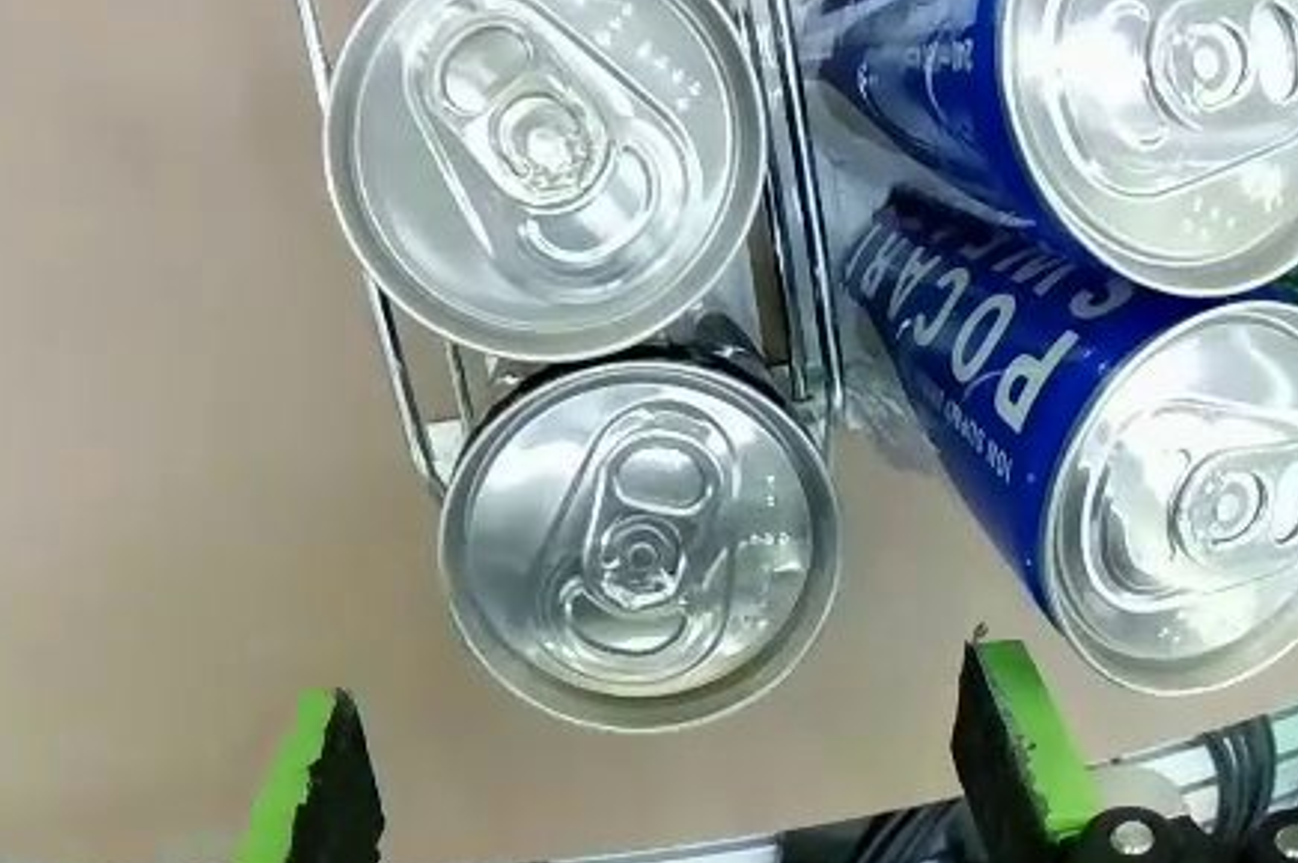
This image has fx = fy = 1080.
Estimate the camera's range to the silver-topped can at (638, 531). 13.4cm
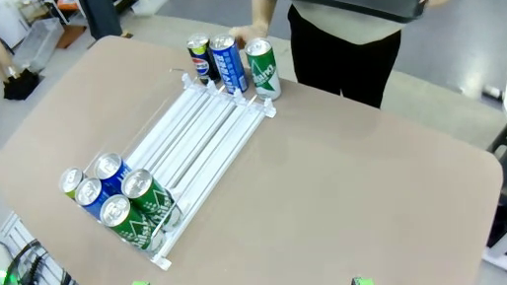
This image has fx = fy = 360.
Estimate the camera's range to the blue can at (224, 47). 66.4cm
